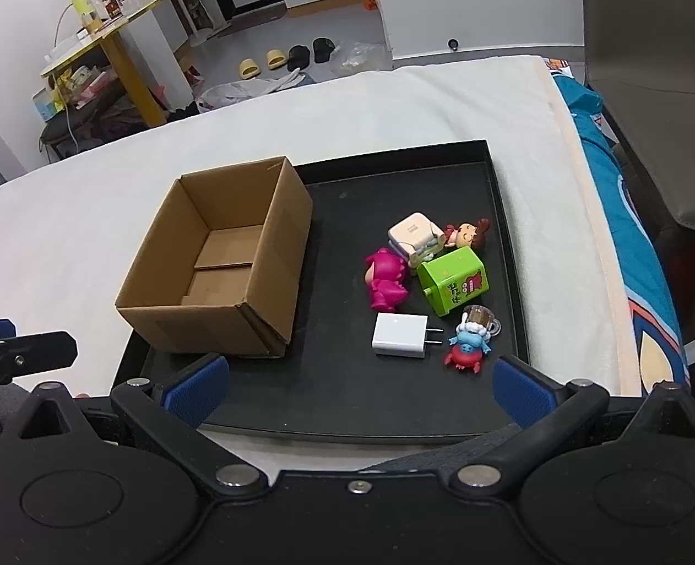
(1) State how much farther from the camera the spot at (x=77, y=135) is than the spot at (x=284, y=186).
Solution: approximately 3.0 feet
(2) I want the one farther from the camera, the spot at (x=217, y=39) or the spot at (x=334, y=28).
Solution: the spot at (x=217, y=39)
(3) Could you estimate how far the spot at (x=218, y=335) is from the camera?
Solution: approximately 1.1 feet
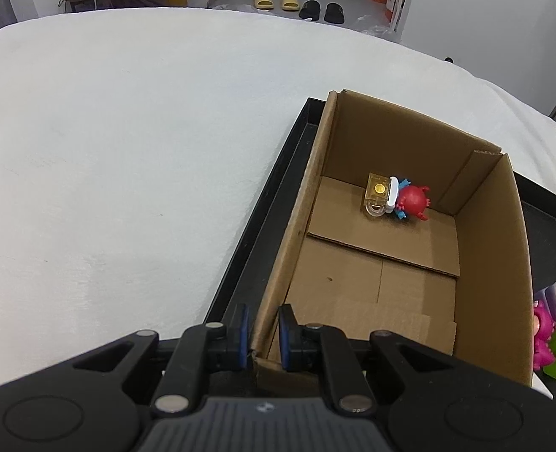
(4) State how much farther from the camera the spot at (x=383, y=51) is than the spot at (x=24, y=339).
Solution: approximately 0.9 feet
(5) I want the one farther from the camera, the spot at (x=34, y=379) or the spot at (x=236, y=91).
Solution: the spot at (x=236, y=91)
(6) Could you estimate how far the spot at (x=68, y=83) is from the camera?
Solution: approximately 1.2 feet
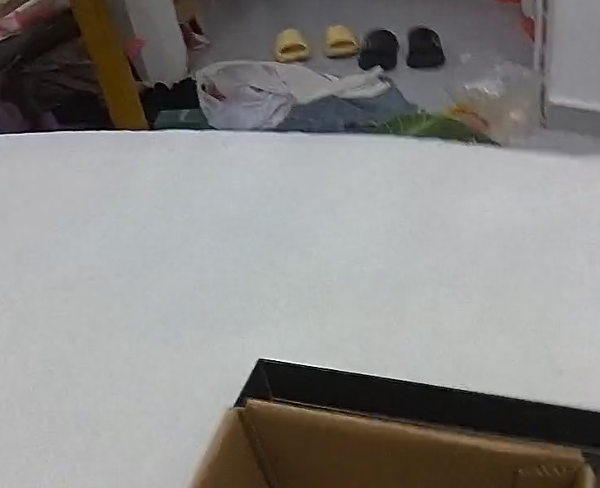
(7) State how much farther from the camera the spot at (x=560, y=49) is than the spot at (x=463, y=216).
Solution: approximately 2.6 feet
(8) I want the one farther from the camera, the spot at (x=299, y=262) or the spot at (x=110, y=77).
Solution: the spot at (x=110, y=77)
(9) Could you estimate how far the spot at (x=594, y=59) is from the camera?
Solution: approximately 4.2 feet
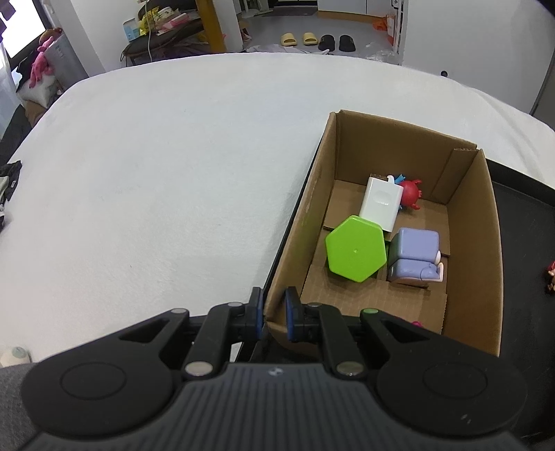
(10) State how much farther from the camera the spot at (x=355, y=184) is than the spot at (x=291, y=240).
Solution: approximately 0.4 feet
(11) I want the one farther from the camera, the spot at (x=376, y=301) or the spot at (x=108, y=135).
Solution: the spot at (x=108, y=135)
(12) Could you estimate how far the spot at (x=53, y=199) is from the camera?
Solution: approximately 1.2 feet
